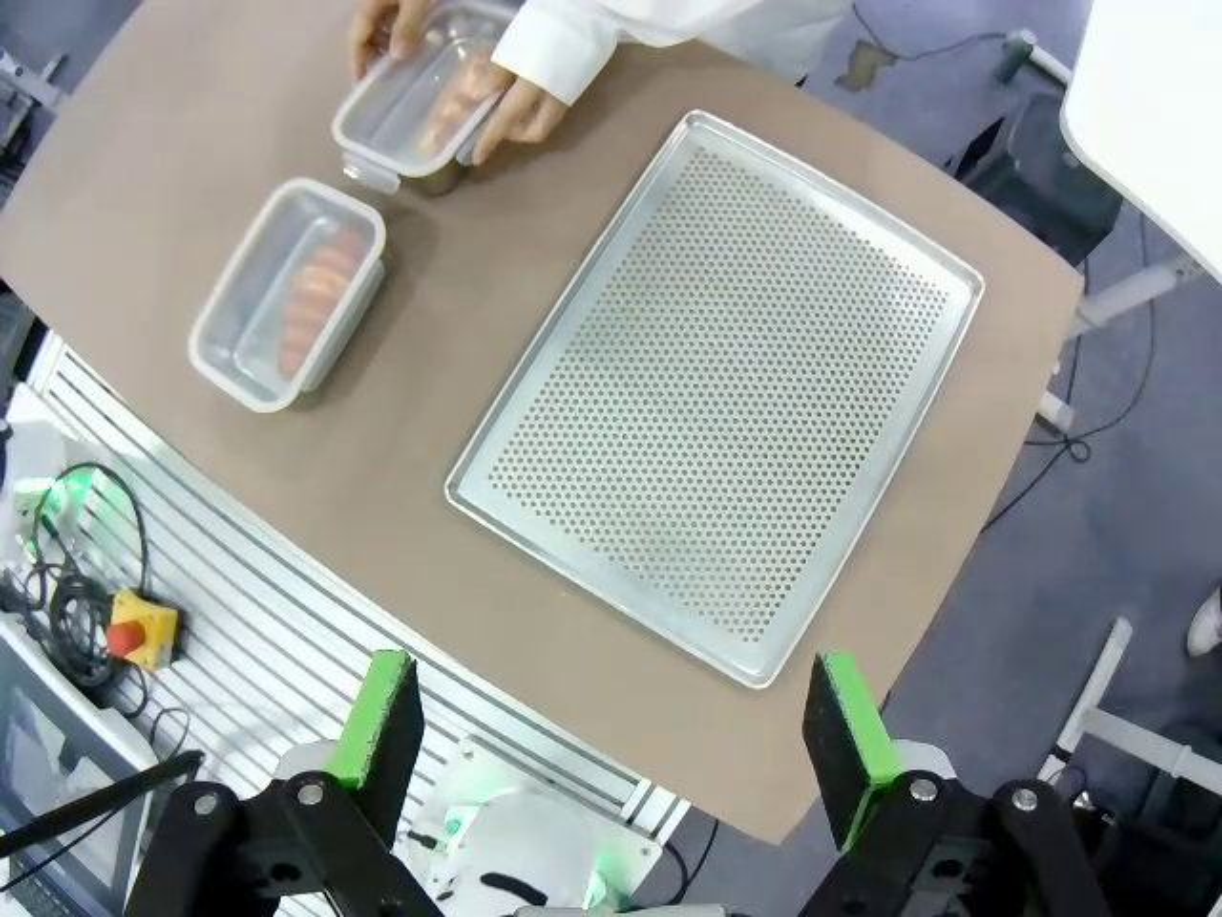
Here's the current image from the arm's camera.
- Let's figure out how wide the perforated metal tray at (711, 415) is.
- Approximately 31.0 cm
